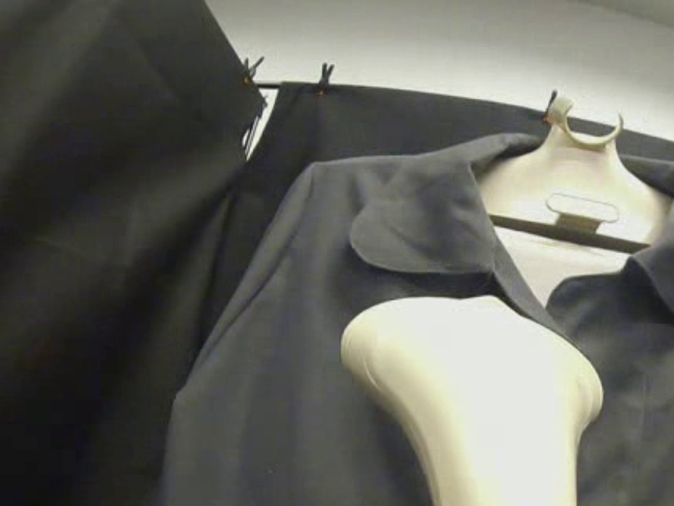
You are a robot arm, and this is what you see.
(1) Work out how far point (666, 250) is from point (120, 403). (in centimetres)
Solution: approx. 84.4 centimetres
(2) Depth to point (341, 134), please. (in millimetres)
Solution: approx. 1229 millimetres
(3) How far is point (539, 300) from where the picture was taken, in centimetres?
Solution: approx. 27.1 centimetres
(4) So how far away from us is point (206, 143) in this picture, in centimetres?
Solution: approx. 110.1 centimetres
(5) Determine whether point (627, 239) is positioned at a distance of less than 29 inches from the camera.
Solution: yes
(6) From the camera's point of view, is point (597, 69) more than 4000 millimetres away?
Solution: no
